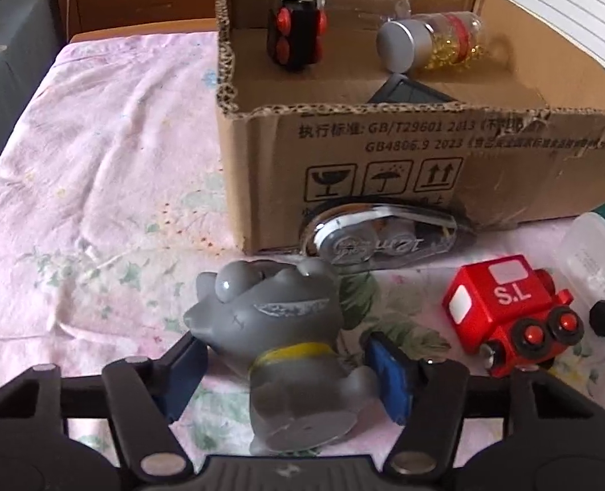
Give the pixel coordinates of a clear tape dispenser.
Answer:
(384,234)

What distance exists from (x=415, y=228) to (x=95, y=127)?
210 mm

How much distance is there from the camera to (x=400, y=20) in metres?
0.264

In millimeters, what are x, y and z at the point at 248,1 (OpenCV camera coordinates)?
(-44, -204, 313)

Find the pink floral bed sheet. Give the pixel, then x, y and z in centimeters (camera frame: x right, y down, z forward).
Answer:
(76, 175), at (-13.1, -4.1, 22.0)

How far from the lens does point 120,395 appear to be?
0.262 ft

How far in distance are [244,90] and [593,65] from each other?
0.242m

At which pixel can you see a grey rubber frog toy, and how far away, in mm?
(287,346), 125 mm

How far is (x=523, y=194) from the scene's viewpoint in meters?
0.194

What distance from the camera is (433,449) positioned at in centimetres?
6.4

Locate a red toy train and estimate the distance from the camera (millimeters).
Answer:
[510, 312], 151 millimeters

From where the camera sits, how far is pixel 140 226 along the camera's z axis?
198mm

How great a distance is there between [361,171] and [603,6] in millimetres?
542

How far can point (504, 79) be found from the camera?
12.12 inches

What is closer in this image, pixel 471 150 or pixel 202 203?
pixel 471 150

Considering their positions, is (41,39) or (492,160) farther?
(41,39)

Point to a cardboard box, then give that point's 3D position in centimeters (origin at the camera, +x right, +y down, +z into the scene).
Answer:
(407,153), at (4.1, -3.6, 16.0)

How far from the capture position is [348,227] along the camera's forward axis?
0.553ft

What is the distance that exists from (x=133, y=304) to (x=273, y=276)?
74 millimetres

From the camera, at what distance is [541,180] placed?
18.8 cm

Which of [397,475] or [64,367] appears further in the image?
[64,367]

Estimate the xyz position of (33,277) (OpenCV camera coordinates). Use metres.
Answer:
(-0.127, 0.016, 0.173)
